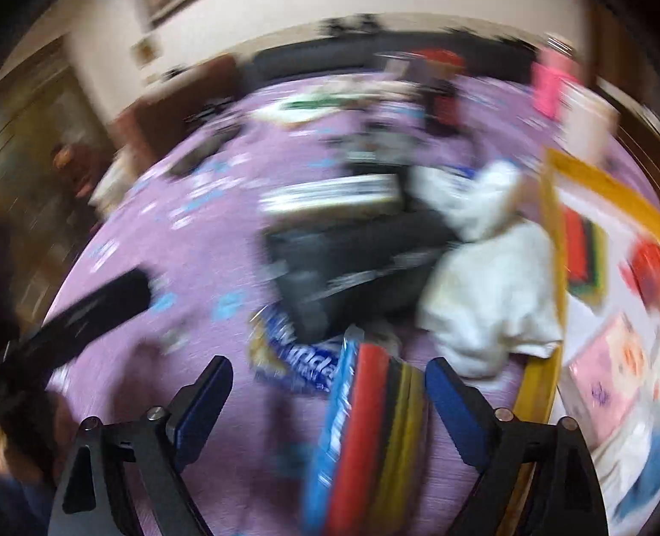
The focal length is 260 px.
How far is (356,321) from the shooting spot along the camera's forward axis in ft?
0.404

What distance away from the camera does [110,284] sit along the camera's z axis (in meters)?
0.078

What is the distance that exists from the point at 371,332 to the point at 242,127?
431 mm

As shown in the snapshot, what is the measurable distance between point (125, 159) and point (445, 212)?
162.0 centimetres

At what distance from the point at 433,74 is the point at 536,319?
28.0 centimetres

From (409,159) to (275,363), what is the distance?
5.97 inches

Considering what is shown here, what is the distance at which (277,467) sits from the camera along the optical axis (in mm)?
106

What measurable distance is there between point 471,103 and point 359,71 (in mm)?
1106

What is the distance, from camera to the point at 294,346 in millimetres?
127

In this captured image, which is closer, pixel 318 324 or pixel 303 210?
pixel 318 324

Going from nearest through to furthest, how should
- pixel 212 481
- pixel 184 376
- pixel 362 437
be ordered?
pixel 362 437, pixel 212 481, pixel 184 376

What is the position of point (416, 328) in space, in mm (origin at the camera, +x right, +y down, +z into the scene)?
(49, 34, 141)

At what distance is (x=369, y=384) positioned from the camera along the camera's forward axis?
92 mm

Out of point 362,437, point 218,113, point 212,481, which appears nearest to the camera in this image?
point 362,437

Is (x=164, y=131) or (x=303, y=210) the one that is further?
(x=164, y=131)

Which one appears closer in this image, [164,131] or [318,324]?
[318,324]

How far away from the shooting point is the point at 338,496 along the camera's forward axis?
0.206 feet

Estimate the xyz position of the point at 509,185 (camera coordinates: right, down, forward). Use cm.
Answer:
(9.1, -4.3, 10.6)

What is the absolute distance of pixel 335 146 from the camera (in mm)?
181

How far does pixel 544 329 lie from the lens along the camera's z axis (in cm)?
8.7

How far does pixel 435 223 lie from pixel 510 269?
0.048 m

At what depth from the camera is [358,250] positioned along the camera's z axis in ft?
0.406

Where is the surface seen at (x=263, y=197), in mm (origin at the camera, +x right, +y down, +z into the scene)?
(-65, -70, 249)
